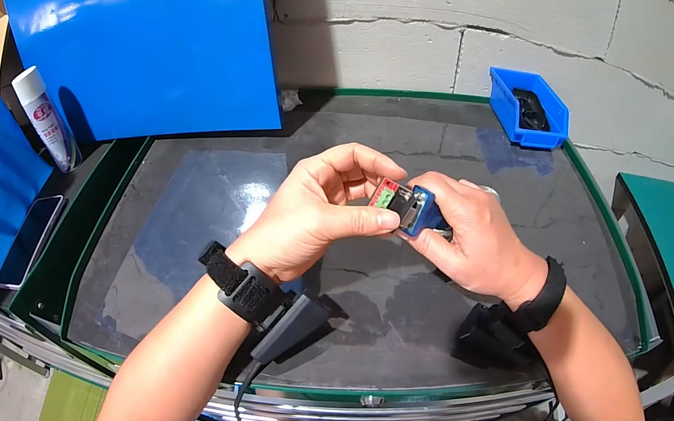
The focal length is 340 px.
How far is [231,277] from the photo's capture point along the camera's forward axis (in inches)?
8.84

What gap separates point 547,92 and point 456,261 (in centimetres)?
43.6

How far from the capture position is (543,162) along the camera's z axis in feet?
1.479

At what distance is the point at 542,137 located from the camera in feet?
1.470

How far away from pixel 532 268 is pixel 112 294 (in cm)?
40.9

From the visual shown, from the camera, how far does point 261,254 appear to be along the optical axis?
0.748 feet

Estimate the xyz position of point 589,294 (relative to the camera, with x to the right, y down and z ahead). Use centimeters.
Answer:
(28.1, 9.0, 29.0)

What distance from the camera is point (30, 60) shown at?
1.215 feet

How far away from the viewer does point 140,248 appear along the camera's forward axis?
0.350 meters

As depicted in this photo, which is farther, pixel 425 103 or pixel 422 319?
pixel 425 103

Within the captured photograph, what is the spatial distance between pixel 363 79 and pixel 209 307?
460 mm

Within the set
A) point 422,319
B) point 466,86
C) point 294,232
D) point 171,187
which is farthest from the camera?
point 466,86

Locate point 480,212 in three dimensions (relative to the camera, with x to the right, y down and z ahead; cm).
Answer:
(10.6, 0.1, 23.4)

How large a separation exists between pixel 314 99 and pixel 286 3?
6.71 inches

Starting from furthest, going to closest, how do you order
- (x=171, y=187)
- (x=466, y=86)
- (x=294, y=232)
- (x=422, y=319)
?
(x=466, y=86) > (x=171, y=187) > (x=422, y=319) > (x=294, y=232)

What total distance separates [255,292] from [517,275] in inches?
7.65

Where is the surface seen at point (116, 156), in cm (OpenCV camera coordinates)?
(-36.8, -9.3, 47.7)

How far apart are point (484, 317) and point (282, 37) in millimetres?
492

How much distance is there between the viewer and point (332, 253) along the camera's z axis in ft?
1.105

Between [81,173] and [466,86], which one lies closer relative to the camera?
[81,173]

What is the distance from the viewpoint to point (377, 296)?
0.315 m

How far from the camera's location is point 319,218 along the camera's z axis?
0.220 m
